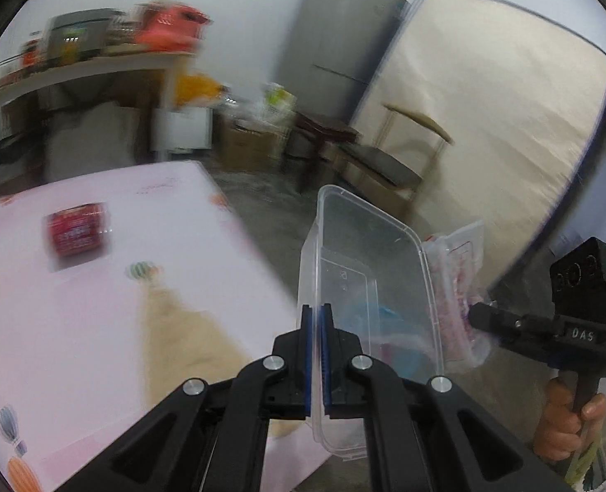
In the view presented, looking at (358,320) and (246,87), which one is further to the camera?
(246,87)

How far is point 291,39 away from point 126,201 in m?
2.002

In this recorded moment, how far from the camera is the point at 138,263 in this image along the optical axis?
290 mm

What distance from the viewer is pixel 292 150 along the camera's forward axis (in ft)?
5.283

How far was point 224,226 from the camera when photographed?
0.400 metres

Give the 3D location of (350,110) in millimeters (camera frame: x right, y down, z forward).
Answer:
(361, -1069, 1774)

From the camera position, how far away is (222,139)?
145.4cm

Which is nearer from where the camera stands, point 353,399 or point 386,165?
point 353,399

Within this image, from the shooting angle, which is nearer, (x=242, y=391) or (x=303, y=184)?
(x=242, y=391)

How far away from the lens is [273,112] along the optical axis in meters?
1.663

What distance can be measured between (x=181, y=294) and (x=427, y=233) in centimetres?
139.8

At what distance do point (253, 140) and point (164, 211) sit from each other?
117.3 cm

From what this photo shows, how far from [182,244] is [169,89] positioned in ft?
2.085

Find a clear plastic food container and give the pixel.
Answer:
(369,305)

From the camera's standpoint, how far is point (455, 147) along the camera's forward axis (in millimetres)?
1153

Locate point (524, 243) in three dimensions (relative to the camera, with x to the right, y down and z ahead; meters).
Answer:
(1.102, -0.020, 0.904)

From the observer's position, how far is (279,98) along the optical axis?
5.417ft

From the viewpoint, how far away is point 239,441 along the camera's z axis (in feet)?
0.145
